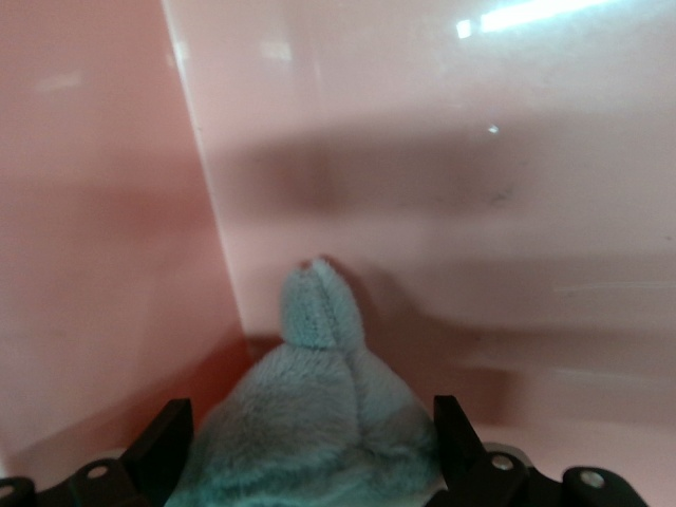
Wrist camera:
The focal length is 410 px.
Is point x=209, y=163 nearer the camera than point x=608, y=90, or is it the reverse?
point x=608, y=90

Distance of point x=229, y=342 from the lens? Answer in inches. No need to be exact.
7 inches

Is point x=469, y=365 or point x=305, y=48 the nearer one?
point x=305, y=48

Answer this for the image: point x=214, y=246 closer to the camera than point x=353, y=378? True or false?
false

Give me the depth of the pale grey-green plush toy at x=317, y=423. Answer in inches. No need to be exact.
5 inches

